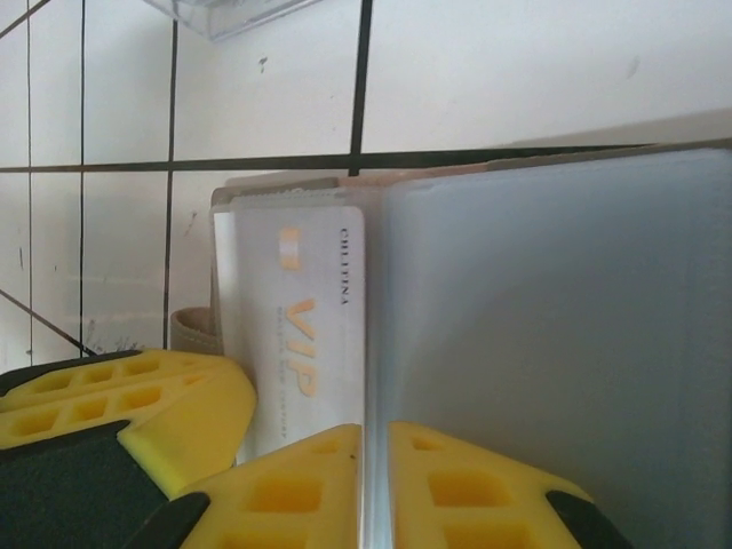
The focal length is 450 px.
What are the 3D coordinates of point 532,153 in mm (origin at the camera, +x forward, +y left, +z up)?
(88, -33, 25)

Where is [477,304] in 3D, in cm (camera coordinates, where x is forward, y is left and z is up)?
(8.7, -2.2, -0.5)

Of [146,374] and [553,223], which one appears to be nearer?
[553,223]

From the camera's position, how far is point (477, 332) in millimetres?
87

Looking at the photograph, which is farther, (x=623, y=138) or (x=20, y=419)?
(x=20, y=419)

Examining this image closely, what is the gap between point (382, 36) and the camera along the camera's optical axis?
0.360ft

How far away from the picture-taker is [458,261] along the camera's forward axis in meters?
0.089

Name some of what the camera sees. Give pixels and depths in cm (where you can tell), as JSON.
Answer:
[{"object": "card", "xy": [303, 309], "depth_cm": 11.7}, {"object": "clear sleeve page", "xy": [549, 309]}]

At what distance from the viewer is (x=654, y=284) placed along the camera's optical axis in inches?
2.67

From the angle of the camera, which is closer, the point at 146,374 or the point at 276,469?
the point at 276,469

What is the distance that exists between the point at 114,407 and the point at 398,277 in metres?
0.080

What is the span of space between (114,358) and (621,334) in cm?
14.0

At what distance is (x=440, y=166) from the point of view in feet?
0.331

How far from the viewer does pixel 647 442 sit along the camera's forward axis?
7.0cm

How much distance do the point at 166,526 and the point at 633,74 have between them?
99 mm

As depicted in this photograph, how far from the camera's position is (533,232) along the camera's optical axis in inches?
3.13

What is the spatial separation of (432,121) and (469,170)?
0.60 inches

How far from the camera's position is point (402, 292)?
0.099 m
